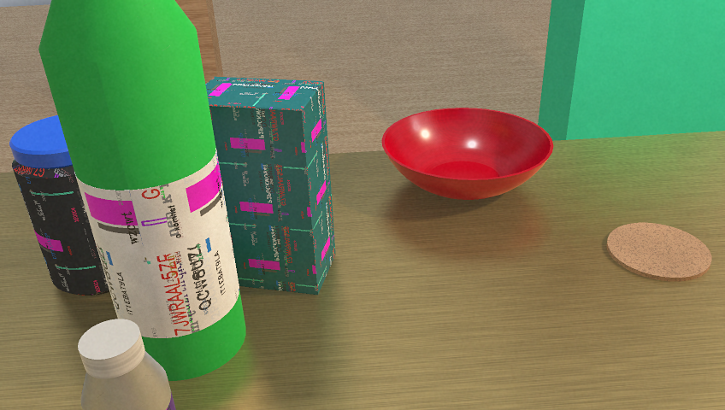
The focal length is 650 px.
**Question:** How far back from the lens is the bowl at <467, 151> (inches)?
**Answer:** 29.0 inches.

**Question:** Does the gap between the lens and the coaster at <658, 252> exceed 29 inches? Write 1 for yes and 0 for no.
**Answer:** 0

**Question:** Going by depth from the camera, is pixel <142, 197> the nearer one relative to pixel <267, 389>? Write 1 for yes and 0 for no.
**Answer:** 1

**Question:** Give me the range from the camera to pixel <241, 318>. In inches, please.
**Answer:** That's 19.1 inches.

